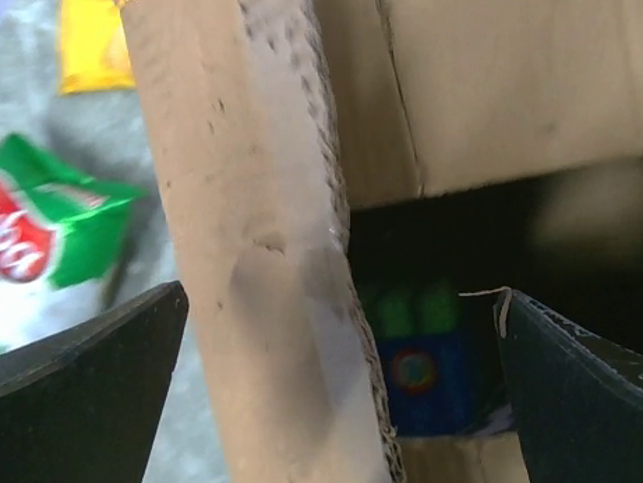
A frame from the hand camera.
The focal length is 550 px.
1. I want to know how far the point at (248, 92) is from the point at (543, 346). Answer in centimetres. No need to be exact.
10
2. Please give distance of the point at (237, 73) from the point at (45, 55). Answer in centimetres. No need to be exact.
44
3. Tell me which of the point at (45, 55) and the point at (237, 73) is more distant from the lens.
point at (45, 55)
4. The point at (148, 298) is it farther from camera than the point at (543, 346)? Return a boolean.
True
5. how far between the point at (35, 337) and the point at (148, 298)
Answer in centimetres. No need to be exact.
31
